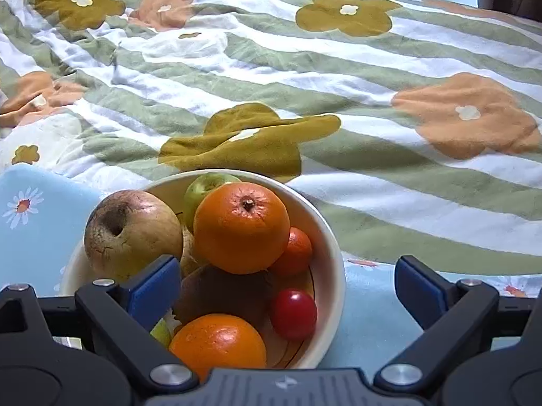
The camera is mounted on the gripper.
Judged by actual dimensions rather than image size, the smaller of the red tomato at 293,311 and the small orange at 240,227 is the red tomato.
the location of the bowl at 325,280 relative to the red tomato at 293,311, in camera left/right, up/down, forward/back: 0.021 m right, 0.013 m up and 0.021 m forward
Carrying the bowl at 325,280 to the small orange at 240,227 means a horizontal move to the left in the frame.
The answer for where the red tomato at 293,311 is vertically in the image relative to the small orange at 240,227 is down.
